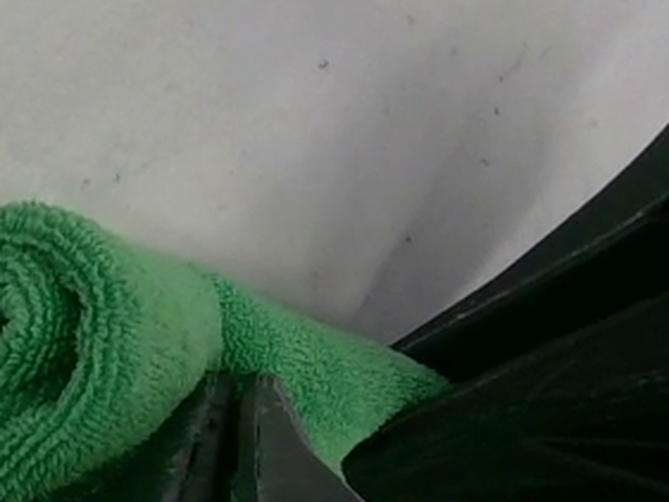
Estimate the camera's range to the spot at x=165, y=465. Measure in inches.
4.0

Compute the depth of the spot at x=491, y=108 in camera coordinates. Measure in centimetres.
23.5

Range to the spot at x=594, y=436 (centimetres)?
16.1

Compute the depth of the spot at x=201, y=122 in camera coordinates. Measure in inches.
6.4

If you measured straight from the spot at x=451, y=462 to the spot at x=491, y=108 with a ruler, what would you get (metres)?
0.101

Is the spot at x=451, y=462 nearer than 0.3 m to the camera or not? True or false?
true

